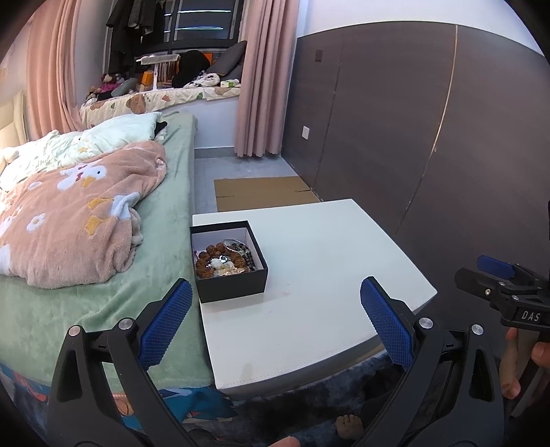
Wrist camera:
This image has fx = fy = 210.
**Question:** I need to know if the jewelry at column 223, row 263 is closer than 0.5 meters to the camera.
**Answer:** Yes.

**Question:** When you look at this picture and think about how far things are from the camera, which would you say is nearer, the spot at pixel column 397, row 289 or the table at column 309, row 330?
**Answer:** table at column 309, row 330

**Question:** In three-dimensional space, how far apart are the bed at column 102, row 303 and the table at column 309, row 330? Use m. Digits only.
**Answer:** 0.343

